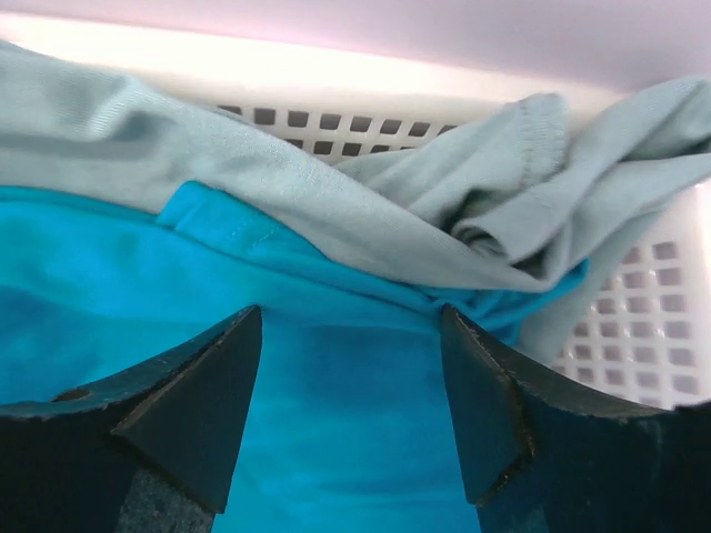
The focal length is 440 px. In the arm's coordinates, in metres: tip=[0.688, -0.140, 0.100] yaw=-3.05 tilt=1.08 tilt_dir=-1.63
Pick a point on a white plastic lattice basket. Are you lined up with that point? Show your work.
White plastic lattice basket: at (339, 104)
Spot straight below the gripper: (348, 318)
Error right in the image ≈ -0.010 m
Error up in the image ≈ 0.059 m
Image right, in the arm's axes = (cos(yaw), sin(yaw)) = (cos(-3.05), sin(-3.05)) = (-0.996, -0.091)
Image up, in the arm's axes = (-sin(yaw), cos(yaw)) = (0.091, -0.996)
Move = error right × image right + error up × image up = -0.010 × (-0.996, -0.091) + 0.059 × (0.091, -0.996) = (0.015, -0.058) m
Target = tip + move = (0.688, -0.140) + (0.015, -0.058) = (0.703, -0.198) m
Length of the move = √(0.015² + (-0.058)²) = 0.060 m
Lined up (within 0.02 m)? 0.060 ≥ 0.02, so no
